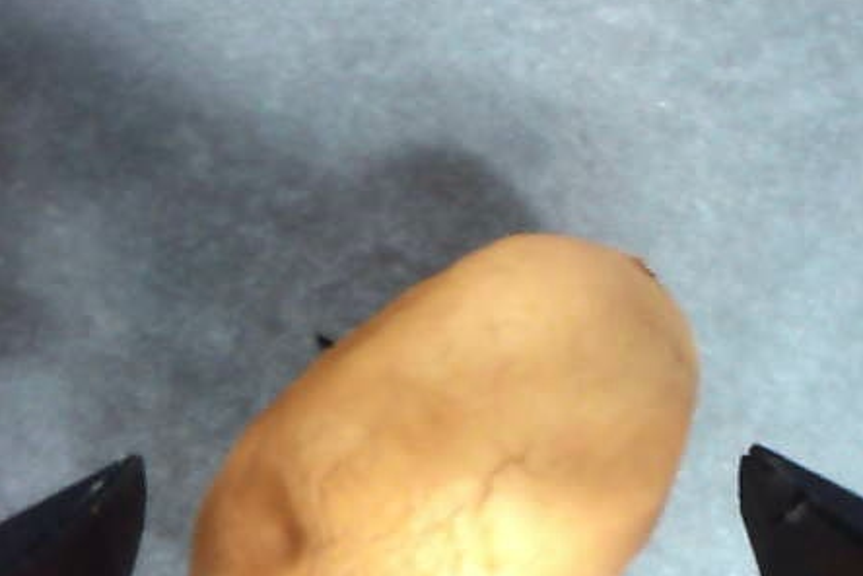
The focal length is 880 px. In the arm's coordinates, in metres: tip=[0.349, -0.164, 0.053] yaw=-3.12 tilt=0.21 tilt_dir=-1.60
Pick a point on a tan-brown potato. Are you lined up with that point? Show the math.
Tan-brown potato: at (451, 495)
Going straight down, the gripper lands at: (445, 479)
Error right in the image ≈ 0.001 m
Error up in the image ≈ 0.003 m
Image right, in the arm's axes = (cos(yaw), sin(yaw)) = (cos(-3.12), sin(-3.12)) = (-1.000, -0.022)
Image up, in the arm's axes = (-sin(yaw), cos(yaw)) = (0.022, -1.000)
Move = error right × image right + error up × image up = 0.001 × (-1.000, -0.022) + 0.003 × (0.022, -1.000) = (-0.001, -0.003) m
Target = tip + move = (0.349, -0.164) + (-0.001, -0.003) = (0.348, -0.167) m
Distance to move = √((-0.001)² + (-0.003)²) = 0.003 m
Lined up (within 0.02 m)? 0.003 < 0.02, so yes
